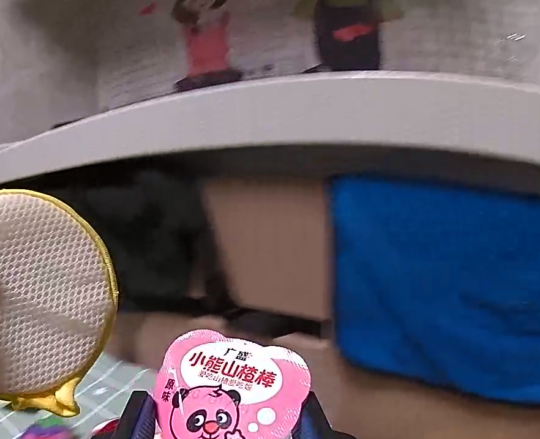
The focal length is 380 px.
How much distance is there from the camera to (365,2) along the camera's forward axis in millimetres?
763

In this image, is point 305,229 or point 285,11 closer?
point 305,229

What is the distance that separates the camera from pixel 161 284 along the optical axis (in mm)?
403

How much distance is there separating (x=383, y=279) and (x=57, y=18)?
49.66 inches

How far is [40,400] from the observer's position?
14.1 cm

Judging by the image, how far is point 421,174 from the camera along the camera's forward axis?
0.905 ft

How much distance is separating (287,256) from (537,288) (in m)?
0.221

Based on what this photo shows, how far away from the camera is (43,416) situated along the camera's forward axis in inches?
14.03

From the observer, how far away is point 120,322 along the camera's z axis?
1.558ft

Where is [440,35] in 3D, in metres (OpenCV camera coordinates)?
(0.384, -0.429, 0.712)

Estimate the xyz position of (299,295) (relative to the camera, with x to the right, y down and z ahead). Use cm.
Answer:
(2.8, 7.0, 34.4)

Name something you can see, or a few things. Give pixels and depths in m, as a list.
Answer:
- pink candy wrapper [225, 416]: 0.099 m

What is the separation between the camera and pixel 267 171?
0.332m

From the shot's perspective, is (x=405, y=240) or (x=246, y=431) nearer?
(x=246, y=431)

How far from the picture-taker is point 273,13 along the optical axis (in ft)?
2.829

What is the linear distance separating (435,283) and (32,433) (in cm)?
41.4

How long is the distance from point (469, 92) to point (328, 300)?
0.214 meters

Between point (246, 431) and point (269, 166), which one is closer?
point (246, 431)
